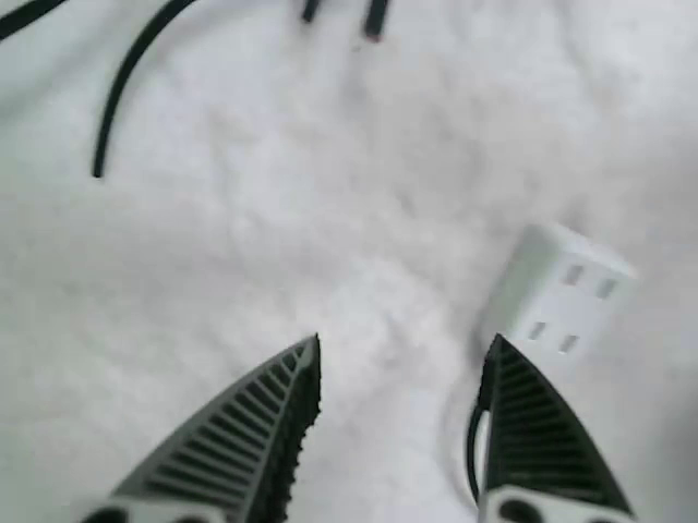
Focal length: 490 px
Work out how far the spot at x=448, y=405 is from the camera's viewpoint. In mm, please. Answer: 178 mm.
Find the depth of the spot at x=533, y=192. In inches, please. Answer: 5.6 in.
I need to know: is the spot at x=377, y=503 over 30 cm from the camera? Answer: No.
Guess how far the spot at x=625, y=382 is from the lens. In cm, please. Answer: 17.6 cm.
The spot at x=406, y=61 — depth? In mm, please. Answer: 124 mm.
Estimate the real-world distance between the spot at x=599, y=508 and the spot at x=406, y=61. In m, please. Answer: 0.102 m.
